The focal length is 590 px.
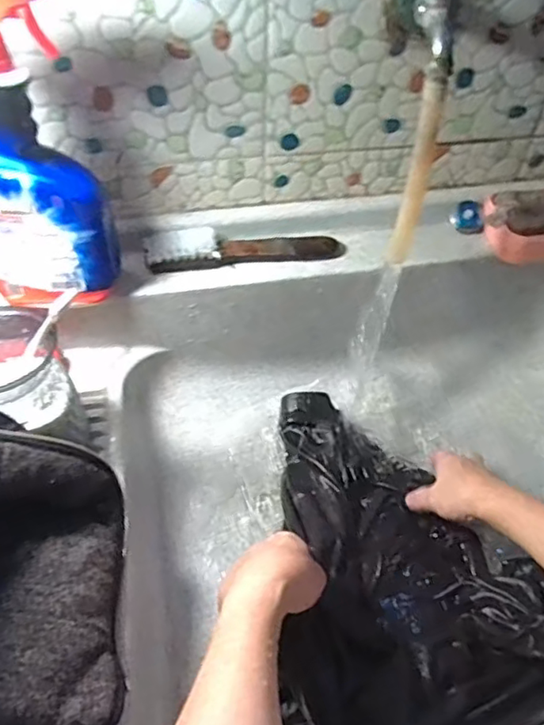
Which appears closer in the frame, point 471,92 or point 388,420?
point 471,92

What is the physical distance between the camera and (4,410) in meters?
0.46

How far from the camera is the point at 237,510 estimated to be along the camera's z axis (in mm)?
646

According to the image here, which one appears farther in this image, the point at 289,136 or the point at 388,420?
the point at 388,420

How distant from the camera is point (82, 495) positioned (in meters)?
0.46

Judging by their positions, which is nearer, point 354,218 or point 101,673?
point 101,673

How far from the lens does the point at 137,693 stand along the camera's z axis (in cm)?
41.7

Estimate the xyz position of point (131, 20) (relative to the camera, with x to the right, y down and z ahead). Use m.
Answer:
(-0.115, -0.280, 0.496)

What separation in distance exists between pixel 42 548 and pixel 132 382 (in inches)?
9.61

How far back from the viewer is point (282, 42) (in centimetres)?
53.3

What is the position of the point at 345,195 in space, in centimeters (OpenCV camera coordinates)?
(8.2, -18.5, 66.4)

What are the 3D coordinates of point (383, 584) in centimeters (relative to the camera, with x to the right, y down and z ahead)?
(11.2, 22.2, 57.8)

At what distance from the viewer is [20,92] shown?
1.520 feet

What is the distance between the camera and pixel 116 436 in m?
0.57

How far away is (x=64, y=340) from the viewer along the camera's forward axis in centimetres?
63.6

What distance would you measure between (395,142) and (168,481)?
43.4 centimetres

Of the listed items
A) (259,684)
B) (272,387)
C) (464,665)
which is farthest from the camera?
(272,387)

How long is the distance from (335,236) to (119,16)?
0.994 feet

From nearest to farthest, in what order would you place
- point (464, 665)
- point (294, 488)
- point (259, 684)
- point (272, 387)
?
point (259, 684) → point (464, 665) → point (294, 488) → point (272, 387)

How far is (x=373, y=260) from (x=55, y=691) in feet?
1.60

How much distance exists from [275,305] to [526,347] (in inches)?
12.98

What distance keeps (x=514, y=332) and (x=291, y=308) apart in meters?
0.29

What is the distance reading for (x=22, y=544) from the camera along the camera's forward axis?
1.376ft
